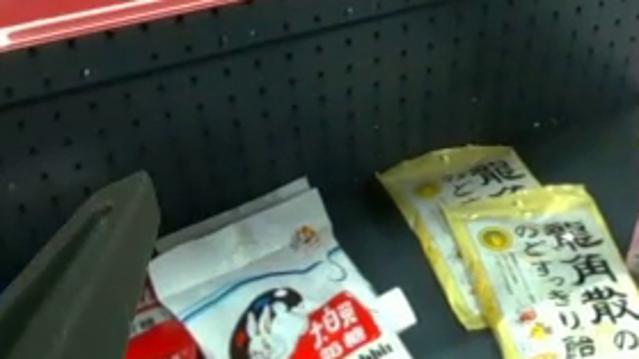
(1) Work out which of pixel <523, 163> and pixel <468, 312> is closer to the camera.
Solution: pixel <468, 312>
(2) Find the distance between pixel <227, 147> and pixel <209, 115>. Give it in mm. Digits only.
Solution: 34
(3) how far away is pixel <209, 115> from the camera in this shot
Give it in mm. Digits only.
Solution: 594
